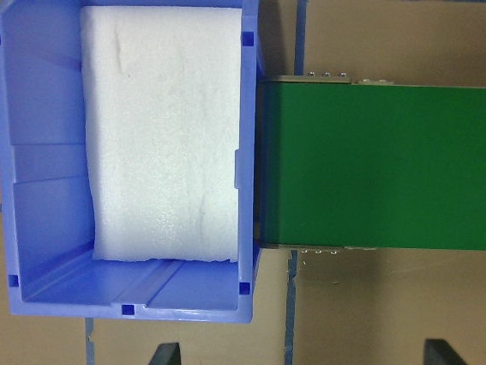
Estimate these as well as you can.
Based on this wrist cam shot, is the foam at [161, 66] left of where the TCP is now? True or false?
True
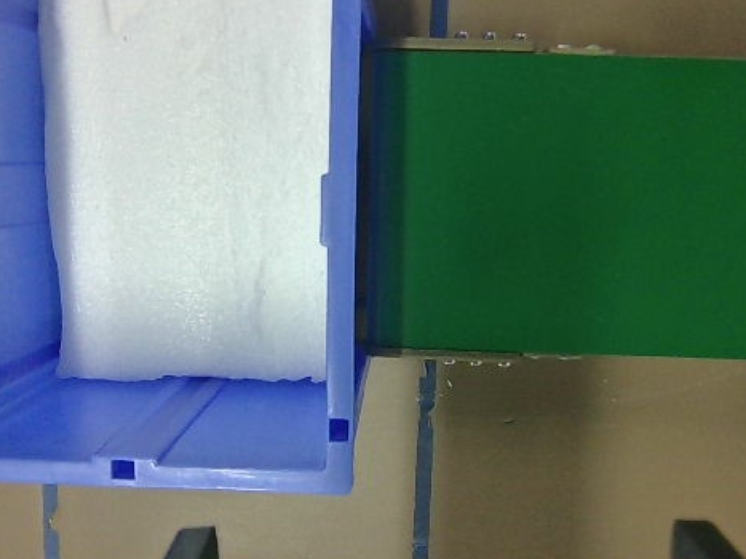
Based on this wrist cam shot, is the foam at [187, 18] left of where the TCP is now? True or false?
True
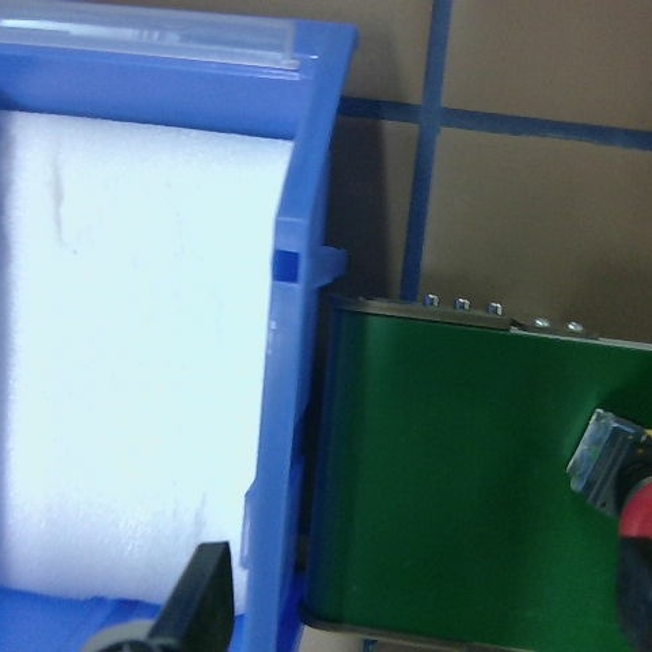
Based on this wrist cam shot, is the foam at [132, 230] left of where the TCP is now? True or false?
True
